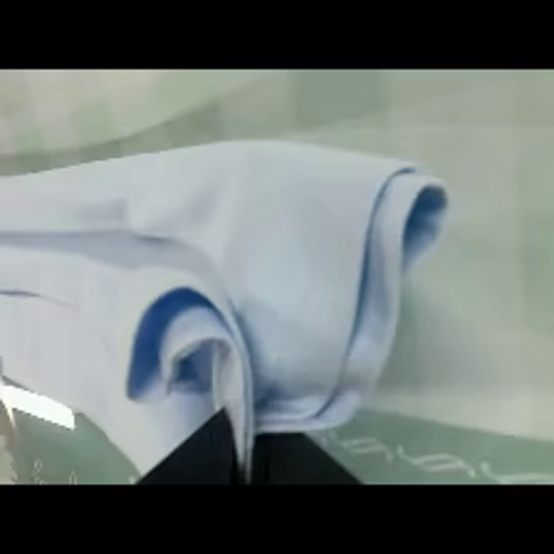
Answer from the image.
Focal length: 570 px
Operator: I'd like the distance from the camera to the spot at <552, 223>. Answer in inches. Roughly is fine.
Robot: I'd estimate 7 in.
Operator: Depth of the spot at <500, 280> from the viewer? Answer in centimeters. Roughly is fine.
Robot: About 19 cm.
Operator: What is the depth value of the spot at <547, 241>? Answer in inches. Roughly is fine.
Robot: The depth is 7 in.
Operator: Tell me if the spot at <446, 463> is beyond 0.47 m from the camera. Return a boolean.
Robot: false
